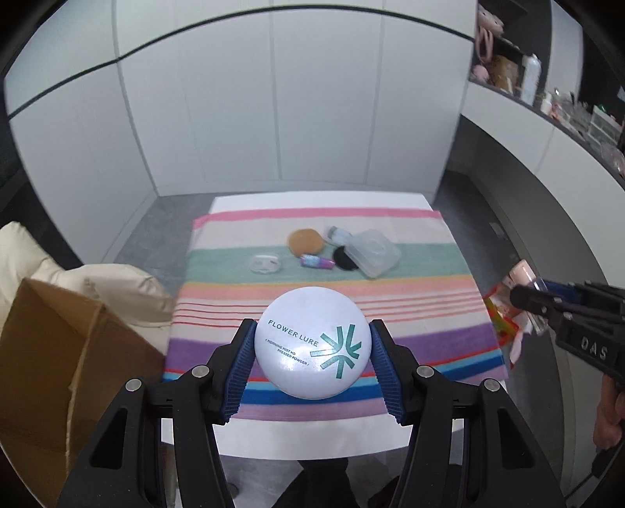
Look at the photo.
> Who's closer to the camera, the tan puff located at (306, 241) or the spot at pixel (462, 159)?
the tan puff located at (306, 241)
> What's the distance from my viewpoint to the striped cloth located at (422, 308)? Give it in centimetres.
35.5 centimeters
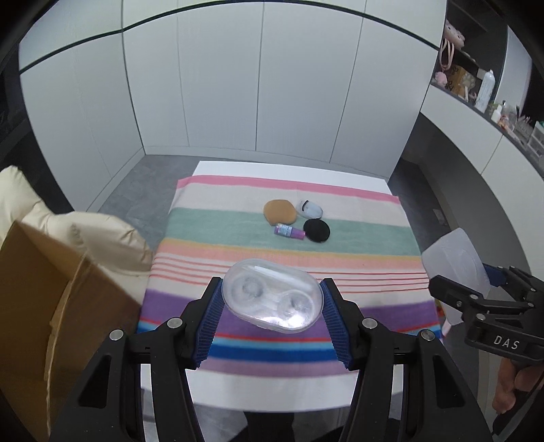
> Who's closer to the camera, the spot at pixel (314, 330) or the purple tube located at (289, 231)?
the spot at pixel (314, 330)
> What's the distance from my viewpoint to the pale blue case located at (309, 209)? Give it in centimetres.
42.0 centimeters
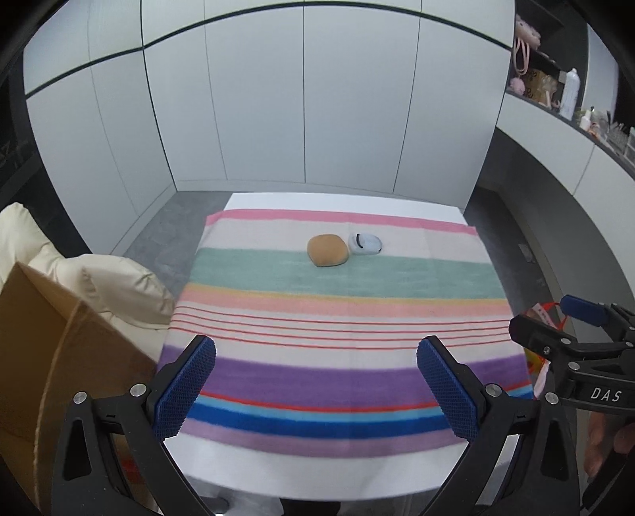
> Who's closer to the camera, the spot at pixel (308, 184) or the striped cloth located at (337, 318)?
the striped cloth located at (337, 318)
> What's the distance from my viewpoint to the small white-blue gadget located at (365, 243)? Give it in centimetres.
39.7 centimeters
